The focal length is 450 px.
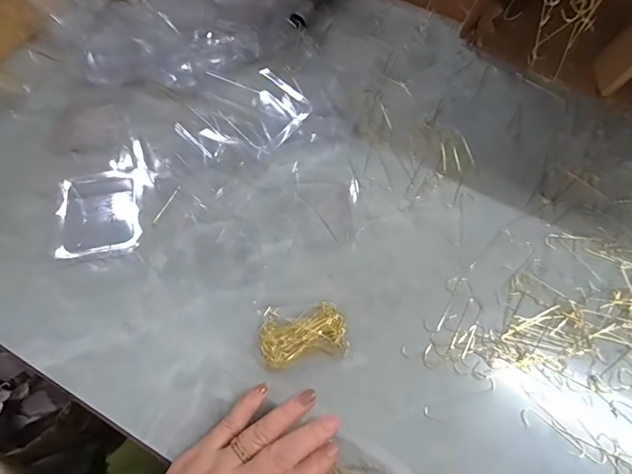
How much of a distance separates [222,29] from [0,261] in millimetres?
343

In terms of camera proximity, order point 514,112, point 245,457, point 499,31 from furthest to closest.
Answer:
point 499,31, point 514,112, point 245,457

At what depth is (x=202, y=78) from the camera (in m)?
0.505

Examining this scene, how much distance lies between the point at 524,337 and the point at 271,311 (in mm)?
214

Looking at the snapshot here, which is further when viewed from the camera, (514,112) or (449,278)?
(514,112)

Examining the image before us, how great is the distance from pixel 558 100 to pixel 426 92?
6.12 inches

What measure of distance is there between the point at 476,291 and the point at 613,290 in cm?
12.7

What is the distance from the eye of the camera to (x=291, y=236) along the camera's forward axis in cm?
41.9

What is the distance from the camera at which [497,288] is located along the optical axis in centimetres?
41.4

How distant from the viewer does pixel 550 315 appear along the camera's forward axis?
0.404m

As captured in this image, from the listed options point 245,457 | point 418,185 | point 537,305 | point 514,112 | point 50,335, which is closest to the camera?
point 245,457

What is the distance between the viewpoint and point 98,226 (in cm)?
40.7

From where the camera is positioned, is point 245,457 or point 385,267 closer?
point 245,457

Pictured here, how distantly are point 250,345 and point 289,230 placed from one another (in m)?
0.113

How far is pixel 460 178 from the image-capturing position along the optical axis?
1.546 ft

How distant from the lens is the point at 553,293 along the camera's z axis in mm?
419

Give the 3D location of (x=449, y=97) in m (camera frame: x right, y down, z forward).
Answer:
(0.154, -0.161, 0.532)

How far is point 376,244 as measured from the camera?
0.422 m

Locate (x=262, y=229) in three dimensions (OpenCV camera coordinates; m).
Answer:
(-0.051, -0.007, 0.418)

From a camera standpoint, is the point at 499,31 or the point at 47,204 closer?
the point at 47,204

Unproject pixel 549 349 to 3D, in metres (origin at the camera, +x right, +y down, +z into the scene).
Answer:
(0.195, 0.094, 0.391)

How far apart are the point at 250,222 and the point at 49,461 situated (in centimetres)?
56.1

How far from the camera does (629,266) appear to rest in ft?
1.436
